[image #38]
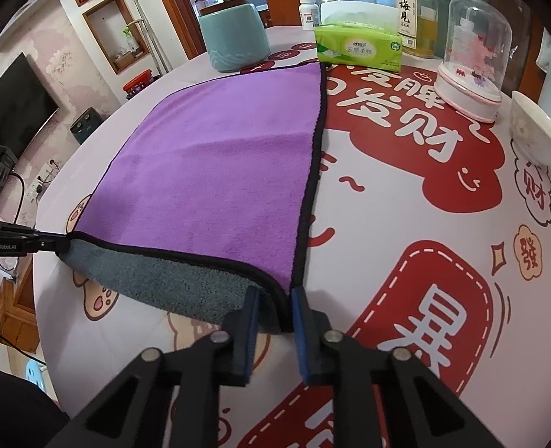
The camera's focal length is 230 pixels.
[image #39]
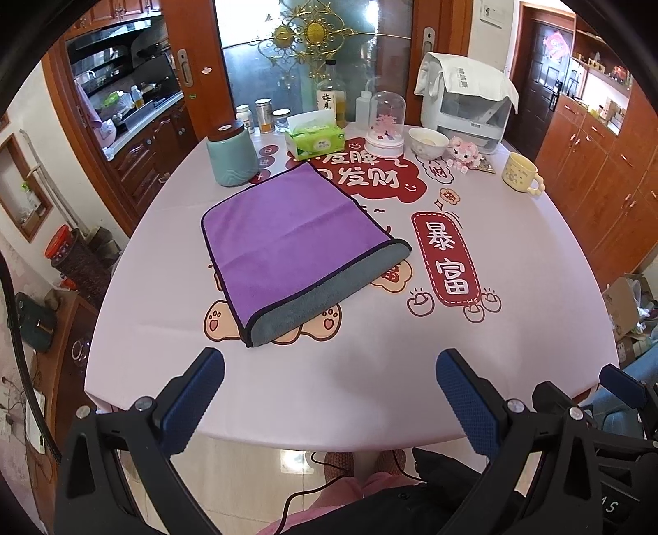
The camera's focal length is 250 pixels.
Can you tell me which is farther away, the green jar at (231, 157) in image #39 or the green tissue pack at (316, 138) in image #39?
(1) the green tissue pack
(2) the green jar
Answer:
1
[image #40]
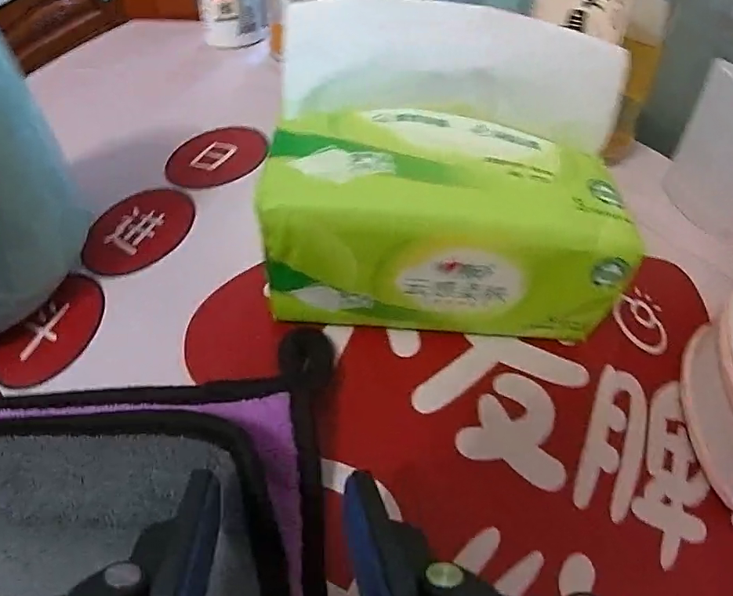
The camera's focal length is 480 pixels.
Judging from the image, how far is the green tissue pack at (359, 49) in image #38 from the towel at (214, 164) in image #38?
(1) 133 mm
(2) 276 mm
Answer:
2
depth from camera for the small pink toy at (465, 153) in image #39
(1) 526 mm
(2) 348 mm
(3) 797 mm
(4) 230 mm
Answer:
1
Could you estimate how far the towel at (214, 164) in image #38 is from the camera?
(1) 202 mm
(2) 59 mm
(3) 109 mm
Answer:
1
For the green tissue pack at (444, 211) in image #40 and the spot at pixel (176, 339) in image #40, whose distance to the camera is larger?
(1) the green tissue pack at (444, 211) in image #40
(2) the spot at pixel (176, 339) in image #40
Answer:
2
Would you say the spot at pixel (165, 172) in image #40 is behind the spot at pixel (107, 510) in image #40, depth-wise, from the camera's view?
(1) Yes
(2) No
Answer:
1
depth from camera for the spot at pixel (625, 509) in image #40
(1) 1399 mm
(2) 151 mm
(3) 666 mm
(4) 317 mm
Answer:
2
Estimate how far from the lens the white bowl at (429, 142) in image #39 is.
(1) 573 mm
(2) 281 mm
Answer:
1
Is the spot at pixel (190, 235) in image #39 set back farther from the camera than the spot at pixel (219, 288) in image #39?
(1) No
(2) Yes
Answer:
2
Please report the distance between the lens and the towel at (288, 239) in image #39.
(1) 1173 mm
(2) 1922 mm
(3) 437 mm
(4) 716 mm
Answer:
3
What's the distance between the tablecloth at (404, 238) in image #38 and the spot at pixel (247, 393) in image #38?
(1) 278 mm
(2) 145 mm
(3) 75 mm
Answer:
2
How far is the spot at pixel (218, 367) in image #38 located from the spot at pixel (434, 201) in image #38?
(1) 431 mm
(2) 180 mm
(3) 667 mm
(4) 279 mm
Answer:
2
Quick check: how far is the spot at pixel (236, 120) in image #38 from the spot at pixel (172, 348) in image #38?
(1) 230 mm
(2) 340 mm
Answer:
1
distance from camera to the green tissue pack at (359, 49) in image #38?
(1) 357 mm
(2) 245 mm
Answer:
2
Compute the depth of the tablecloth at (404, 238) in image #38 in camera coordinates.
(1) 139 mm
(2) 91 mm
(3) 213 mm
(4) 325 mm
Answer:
1
